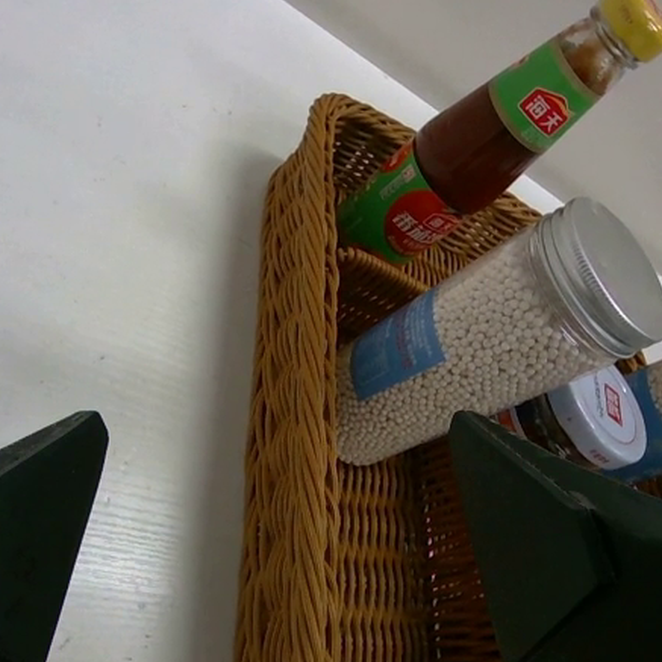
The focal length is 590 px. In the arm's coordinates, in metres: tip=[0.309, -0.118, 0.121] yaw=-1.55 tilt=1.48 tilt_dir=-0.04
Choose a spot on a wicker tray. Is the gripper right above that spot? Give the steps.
Wicker tray: pixel (362, 617)
Where the gripper would land: (116, 532)
Gap right in the image: about 0.115 m
Gap up in the image: about -0.020 m
Image right, in the arm's axes = (cos(yaw), sin(yaw)) = (cos(-1.55), sin(-1.55)) = (0.021, -1.000)
Image up, in the arm's axes = (-sin(yaw), cos(yaw)) = (1.000, 0.021)
Move = gap right * image right + gap up * image up = 0.115 * (0.021, -1.000) + (-0.020) * (1.000, 0.021) = (-0.018, -0.115) m
Goal = tip + move = (0.309, -0.118) + (-0.018, -0.115) = (0.291, -0.233) m
Length of the move = sqrt((-0.018)^2 + (-0.115)^2) = 0.116 m
Lined up (within 0.02 m)? 0.116 >= 0.02, so no
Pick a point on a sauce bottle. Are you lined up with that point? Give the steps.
Sauce bottle: pixel (477, 146)
Where the gripper would land: (116, 532)
Gap right in the image: about 0.097 m
Gap up in the image: about 0.165 m
Image right, in the arm's axes = (cos(yaw), sin(yaw)) = (cos(-1.55), sin(-1.55)) = (0.021, -1.000)
Image up, in the arm's axes = (-sin(yaw), cos(yaw)) = (1.000, 0.021)
Move = gap right * image right + gap up * image up = 0.097 * (0.021, -1.000) + 0.165 * (1.000, 0.021) = (0.167, -0.094) m
Goal = tip + move = (0.309, -0.118) + (0.167, -0.094) = (0.476, -0.212) m
Length of the move = sqrt(0.167^2 + (-0.094)^2) = 0.192 m
Lined up (within 0.02 m)? 0.192 >= 0.02, so no
